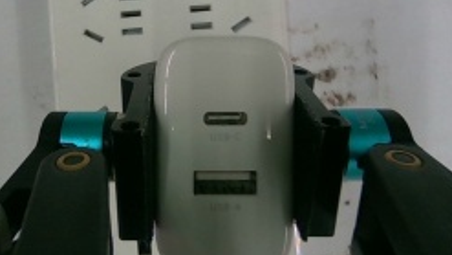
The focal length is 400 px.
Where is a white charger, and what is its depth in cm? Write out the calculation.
Position in the image: (224, 162)
Opposite edges: (158, 155), (291, 155)
Size in the image = 291 - 158 = 133 px
Physical size ≈ 2.9 cm
Distance from the camera = focal length · physical size / size in the image = 400 · 2.9 / 133 = 8.7 cm
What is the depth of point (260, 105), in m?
0.086
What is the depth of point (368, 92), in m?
0.169
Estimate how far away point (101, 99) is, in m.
0.145
